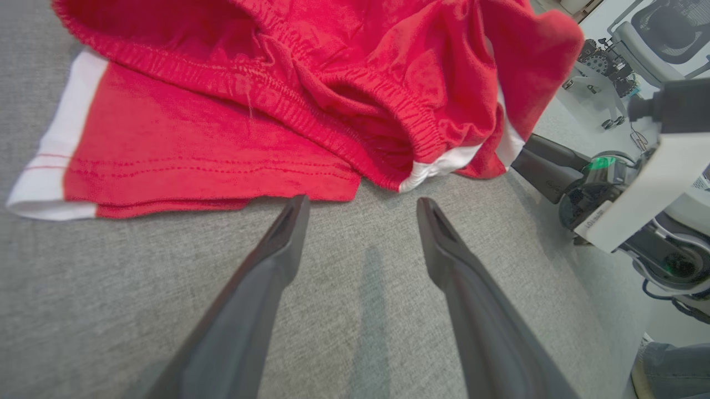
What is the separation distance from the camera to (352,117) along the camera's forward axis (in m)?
0.13

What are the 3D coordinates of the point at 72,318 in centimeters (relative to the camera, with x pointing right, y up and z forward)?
(-8.5, -3.8, 7.6)

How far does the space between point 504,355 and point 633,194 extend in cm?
16.1

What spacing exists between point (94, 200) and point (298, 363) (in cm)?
9.0

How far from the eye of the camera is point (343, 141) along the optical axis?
13.8 centimetres

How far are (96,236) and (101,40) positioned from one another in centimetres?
8.8

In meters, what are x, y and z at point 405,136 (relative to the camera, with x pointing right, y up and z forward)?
(0.025, 0.028, 0.134)

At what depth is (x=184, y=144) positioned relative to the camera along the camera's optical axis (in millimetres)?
106

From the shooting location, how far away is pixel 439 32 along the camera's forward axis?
13.2 centimetres

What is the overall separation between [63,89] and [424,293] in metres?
0.18

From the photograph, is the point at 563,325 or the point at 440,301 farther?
the point at 563,325

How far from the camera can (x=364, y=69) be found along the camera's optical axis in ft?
0.43

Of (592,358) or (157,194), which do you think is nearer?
(157,194)

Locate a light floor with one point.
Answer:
(577,116)

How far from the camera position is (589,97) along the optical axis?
1.77m

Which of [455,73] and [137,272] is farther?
[455,73]

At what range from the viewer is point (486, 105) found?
0.420ft

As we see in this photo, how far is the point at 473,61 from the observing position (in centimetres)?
12.4
